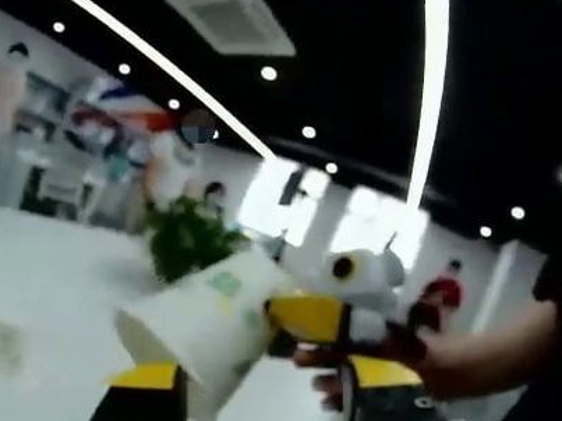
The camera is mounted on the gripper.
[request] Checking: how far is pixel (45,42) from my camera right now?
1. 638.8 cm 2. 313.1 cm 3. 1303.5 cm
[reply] 2
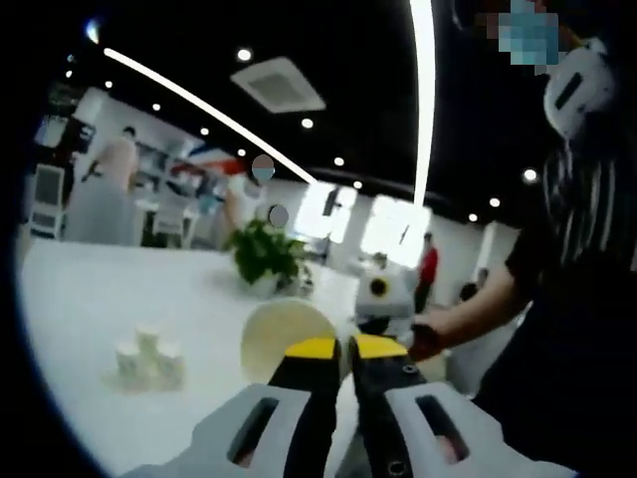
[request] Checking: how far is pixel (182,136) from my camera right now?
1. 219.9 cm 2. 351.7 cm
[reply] 2
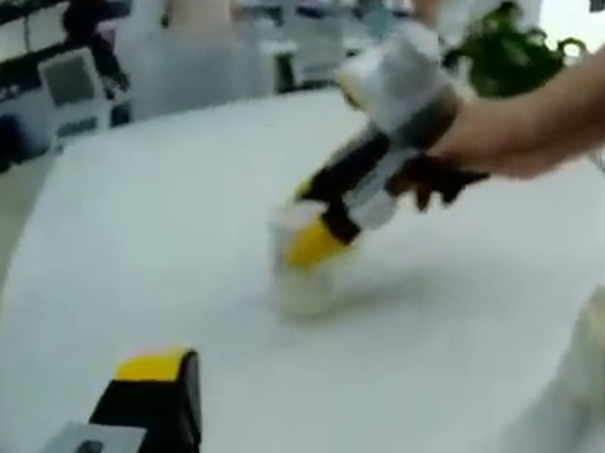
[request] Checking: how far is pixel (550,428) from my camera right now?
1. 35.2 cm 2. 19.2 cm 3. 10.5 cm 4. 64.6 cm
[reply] 2
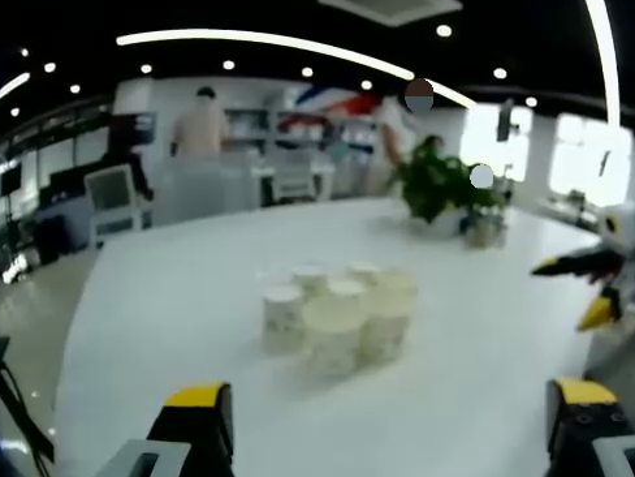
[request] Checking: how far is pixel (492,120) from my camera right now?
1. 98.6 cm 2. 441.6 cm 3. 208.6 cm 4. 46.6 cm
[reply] 2
